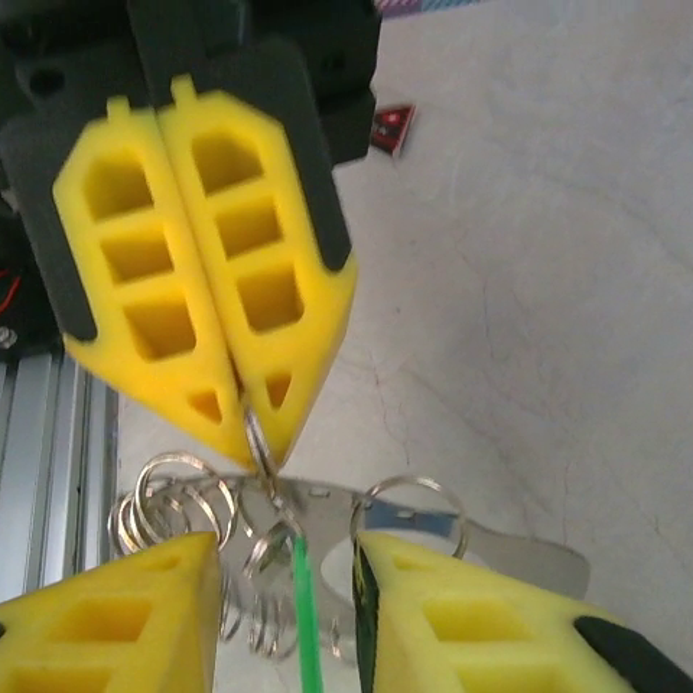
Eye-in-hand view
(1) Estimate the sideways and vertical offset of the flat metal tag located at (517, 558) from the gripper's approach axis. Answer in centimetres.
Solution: To center the flat metal tag located at (517, 558) on the tool axis, the gripper moves 10.8 centimetres to the right and 12.7 centimetres down.
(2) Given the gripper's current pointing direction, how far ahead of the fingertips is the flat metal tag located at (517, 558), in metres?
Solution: Approximately 0.122 metres.
